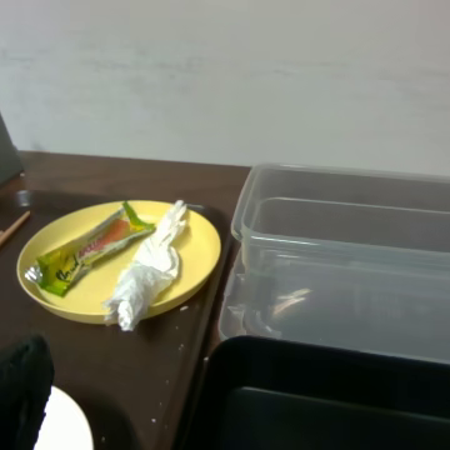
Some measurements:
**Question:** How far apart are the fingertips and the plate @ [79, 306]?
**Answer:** About 284 mm

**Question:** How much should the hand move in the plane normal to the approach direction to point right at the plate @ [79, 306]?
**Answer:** 142 mm left and 134 mm down

